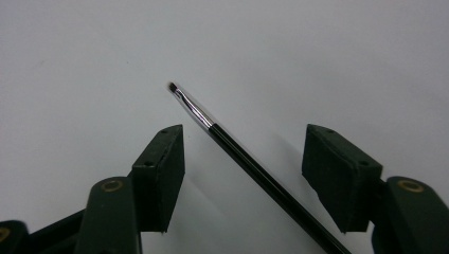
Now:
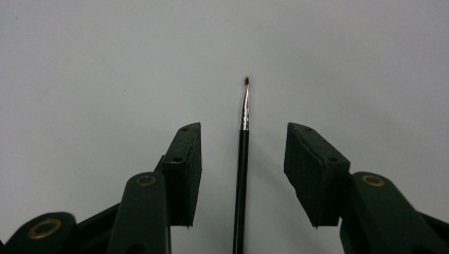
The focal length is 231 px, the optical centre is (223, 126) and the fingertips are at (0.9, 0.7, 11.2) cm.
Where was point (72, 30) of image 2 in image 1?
[78, 6]
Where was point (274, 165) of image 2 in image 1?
[288, 168]
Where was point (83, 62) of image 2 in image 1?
[84, 36]
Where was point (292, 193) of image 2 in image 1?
[313, 197]
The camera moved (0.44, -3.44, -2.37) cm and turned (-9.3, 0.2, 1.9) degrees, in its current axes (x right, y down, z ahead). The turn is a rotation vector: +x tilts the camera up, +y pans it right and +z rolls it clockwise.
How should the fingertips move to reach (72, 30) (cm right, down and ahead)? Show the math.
Same point in image 1: (78, 6)
Lens distortion: small
Without the rotation = (78, 6) rotated by (9.3, -0.2, -1.9) degrees = (56, -41)
Shift in y = -41 - 30 = -71 px
Pixels from centre = -41 - 126 = -167 px
Depth = (focal length * move down - pixels from centre * move ahead) / shift = (231 * (-3.44) - (-167) * (-2.37)) / (-71) = (-794.64 - 395.79) / (-71) = -1190.43 / (-71) = 16.8 cm
Right of the camera ~ -11.1 cm
Down from the camera ~ -7.1 cm
Offset = (right, down, depth) - fingertips = (-11.1, -7.1, 16.8) - (0.9, 0.7, 11.2) = (-12.0, -7.8, 5.6) cm
Between the fingers? no
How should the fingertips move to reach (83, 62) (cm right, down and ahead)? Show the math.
Same point in image 1: (84, 36)
Lens distortion: small
Without the rotation = (84, 36) rotated by (9.3, -0.2, -1.9) degrees = (68, -6)
Shift in y = -6 - 62 = -68 px
Pixels from centre = -6 - 126 = -132 px
Depth = (focal length * move down - pixels from centre * move ahead) / shift = (231 * (-3.44) - (-132) * (-2.37)) / (-68) = (-794.64 - 312.84) / (-68) = -1107.48 / (-68) = 16.3 cm
Right of the camera = (x - centre x) * depth / focal length = (83 - 223) * 16.3 / 231 = -9.9 cm
Down from the camera = (y - centre y) * depth / focal length = (62 - 126) * 16.3 / 231 = -4.5 cm
Offset = (right, down, depth) - fingertips = (-9.9, -4.5, 16.3) - (0.9, 0.7, 11.2) = (-10.8, -5.2, 5.1) cm
Between the fingers? no
